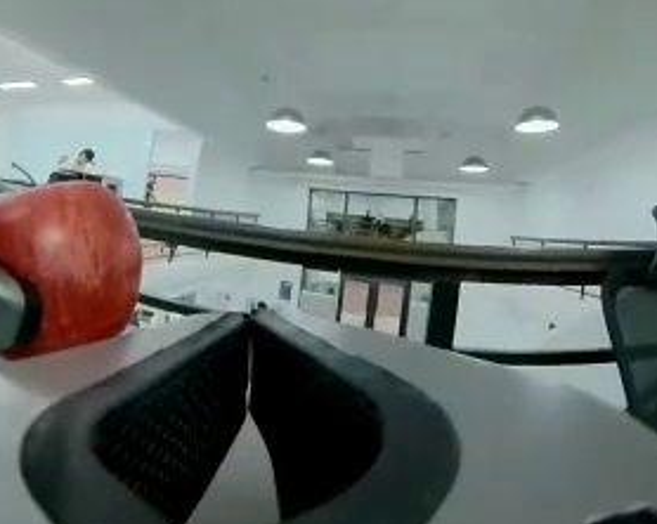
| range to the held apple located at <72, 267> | 0.3 feet. |
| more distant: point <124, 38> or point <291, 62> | Point <291, 62>. |
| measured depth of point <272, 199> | 22.1 feet. |
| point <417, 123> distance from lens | 19.5 feet. |
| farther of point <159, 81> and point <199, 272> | Point <199, 272>. |
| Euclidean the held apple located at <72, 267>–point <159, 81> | 16.5 feet. |
